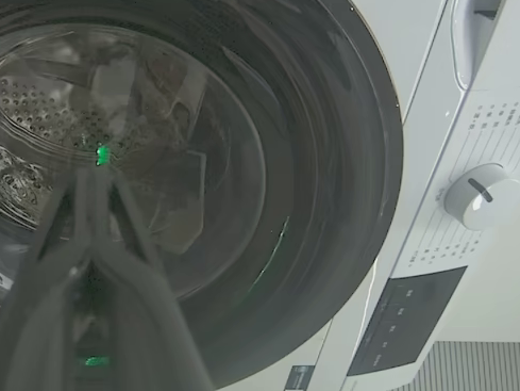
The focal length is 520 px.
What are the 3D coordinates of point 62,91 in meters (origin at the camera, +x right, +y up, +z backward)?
(-0.161, 0.087, -0.410)

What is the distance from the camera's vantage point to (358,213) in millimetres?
460

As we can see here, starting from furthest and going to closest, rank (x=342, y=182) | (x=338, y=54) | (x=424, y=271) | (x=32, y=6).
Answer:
(x=424, y=271)
(x=342, y=182)
(x=338, y=54)
(x=32, y=6)

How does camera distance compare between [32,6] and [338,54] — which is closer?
[32,6]

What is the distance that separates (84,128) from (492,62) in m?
0.327

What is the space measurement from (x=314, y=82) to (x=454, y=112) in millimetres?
145

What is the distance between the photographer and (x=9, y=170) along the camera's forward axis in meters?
0.446

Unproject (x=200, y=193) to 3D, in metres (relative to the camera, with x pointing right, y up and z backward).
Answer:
(-0.053, 0.002, -0.481)

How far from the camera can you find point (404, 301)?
0.621 m

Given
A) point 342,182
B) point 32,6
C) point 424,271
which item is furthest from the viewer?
point 424,271

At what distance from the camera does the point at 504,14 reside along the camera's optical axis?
0.432m

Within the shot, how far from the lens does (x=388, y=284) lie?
0.591 metres

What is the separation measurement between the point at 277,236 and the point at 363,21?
18.9 centimetres

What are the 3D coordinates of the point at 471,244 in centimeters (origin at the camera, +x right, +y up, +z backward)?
(20.1, -4.6, -59.7)

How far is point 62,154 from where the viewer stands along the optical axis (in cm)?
45.1

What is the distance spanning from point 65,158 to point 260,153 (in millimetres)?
175

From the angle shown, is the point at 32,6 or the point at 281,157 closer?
the point at 32,6

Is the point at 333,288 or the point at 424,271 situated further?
the point at 424,271

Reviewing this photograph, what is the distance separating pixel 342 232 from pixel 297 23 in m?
0.185

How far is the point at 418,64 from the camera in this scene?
1.425 feet

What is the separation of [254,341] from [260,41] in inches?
11.19

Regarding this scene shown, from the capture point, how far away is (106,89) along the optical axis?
16.33 inches

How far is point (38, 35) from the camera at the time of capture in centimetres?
34.1
